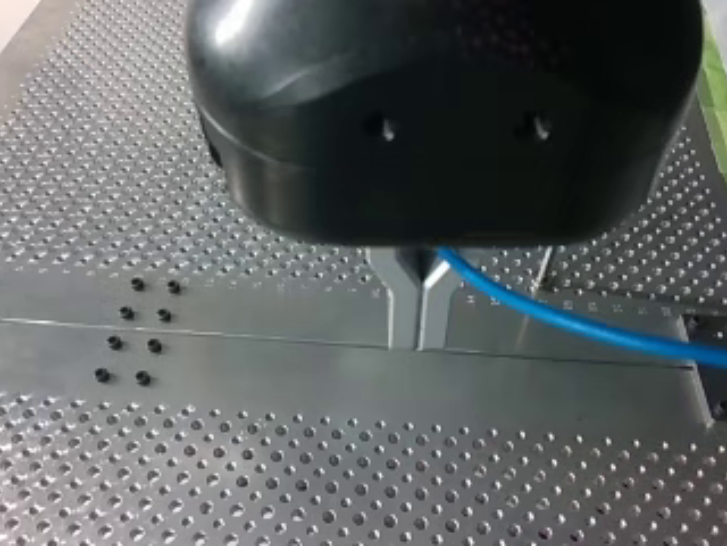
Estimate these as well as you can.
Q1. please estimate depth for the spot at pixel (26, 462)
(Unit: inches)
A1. 18.3 in

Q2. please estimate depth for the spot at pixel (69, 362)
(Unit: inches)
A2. 20.5 in

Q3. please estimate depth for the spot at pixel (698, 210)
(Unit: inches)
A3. 25.7 in

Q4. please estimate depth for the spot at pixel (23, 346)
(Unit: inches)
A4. 20.9 in

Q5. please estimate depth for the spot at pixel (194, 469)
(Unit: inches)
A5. 18.3 in

